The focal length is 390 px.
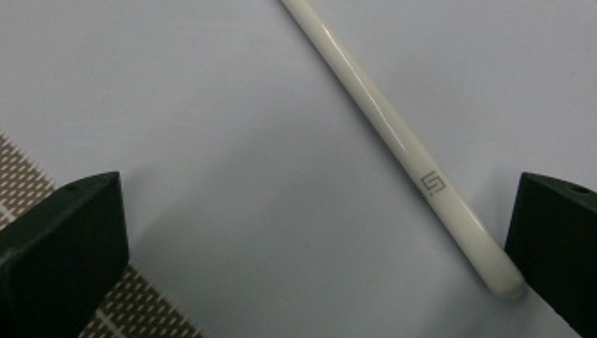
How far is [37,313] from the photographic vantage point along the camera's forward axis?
5.7 centimetres

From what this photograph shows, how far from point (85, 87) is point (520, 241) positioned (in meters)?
0.123

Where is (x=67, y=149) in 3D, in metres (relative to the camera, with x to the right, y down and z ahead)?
(-0.065, -0.006, 0.108)

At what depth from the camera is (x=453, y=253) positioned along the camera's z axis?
0.331ft

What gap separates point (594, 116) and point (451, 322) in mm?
76

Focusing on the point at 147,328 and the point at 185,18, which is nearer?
the point at 147,328

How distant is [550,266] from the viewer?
0.258 ft

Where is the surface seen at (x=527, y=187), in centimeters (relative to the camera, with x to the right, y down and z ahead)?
(4.7, 0.4, 8.3)

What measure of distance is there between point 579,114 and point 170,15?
0.130 m

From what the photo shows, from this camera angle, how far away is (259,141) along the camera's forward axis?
0.111 meters

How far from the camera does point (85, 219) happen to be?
69mm

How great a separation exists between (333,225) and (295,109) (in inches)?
1.41

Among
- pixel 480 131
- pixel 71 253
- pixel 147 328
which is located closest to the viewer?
pixel 71 253

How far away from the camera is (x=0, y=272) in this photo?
0.169 ft

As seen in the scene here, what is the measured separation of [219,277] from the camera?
0.096 meters

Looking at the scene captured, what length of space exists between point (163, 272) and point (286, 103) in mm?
57

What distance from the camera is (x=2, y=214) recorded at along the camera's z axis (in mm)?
99

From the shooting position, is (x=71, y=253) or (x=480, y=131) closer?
(x=71, y=253)

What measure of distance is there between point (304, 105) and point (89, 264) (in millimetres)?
71

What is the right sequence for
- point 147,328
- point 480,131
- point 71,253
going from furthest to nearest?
point 480,131 → point 147,328 → point 71,253

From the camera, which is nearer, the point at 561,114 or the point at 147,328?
the point at 147,328

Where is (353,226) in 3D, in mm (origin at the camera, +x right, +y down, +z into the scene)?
(14, 15, 103)

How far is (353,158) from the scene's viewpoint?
110 mm
